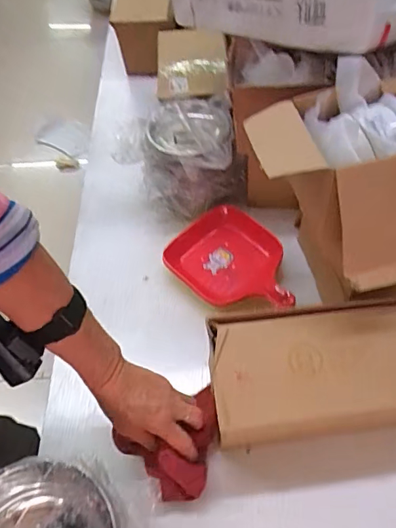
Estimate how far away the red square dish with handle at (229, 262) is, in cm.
68.0
